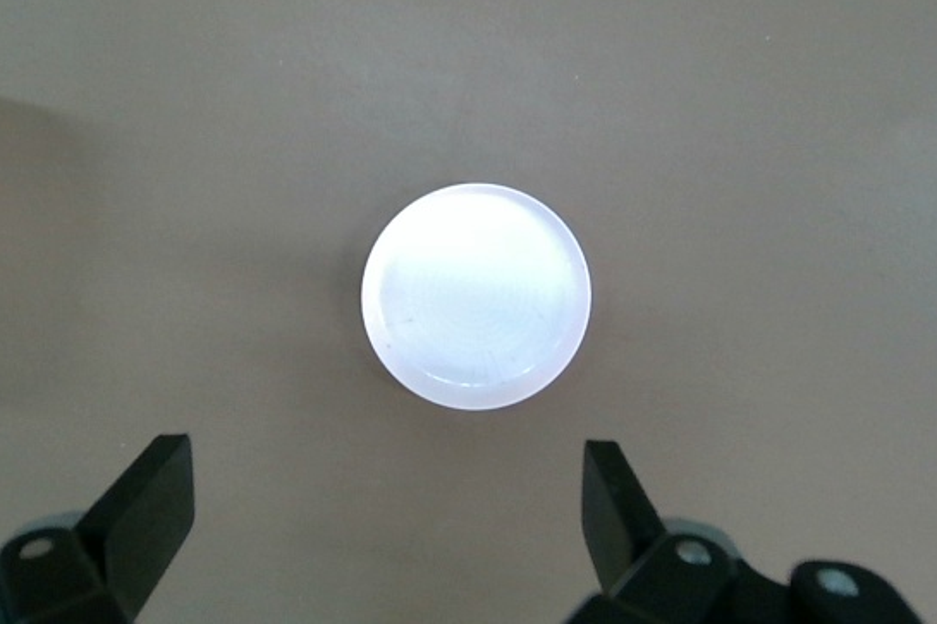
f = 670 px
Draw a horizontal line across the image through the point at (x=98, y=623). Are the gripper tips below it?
no
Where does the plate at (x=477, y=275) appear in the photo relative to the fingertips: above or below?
above
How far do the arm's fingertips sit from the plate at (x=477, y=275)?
15 inches
